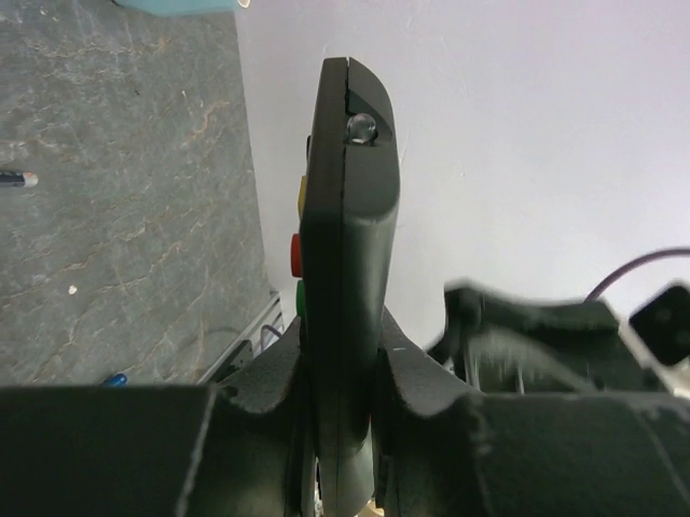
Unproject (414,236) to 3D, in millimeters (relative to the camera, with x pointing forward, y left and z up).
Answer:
(782, -116, 42)

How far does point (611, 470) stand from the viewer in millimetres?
30

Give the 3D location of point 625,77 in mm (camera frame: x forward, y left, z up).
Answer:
(701, -460, 306)

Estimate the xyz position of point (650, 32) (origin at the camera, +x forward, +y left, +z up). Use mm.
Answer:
(683, -488, 370)

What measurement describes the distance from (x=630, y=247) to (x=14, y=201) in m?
0.88

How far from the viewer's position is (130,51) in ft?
1.27

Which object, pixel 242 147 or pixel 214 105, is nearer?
pixel 214 105

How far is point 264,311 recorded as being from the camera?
736 millimetres

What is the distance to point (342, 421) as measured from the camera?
8.8 centimetres

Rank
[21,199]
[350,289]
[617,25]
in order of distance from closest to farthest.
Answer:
[350,289] < [21,199] < [617,25]

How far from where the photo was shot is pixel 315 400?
0.09 meters

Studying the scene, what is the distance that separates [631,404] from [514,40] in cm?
80.6

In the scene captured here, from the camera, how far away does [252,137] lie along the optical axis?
0.75 meters

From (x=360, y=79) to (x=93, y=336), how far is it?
0.32 meters

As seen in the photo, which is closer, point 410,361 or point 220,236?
point 410,361

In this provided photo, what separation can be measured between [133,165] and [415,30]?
53.7 centimetres

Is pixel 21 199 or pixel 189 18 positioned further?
pixel 189 18

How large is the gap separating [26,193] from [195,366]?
0.877ft

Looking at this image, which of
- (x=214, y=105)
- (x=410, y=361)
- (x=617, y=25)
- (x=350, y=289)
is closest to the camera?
(x=350, y=289)

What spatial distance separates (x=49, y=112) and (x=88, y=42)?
85mm

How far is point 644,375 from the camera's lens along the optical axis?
22.1 centimetres

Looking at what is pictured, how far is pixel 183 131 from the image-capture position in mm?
484

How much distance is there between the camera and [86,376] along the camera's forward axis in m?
0.31
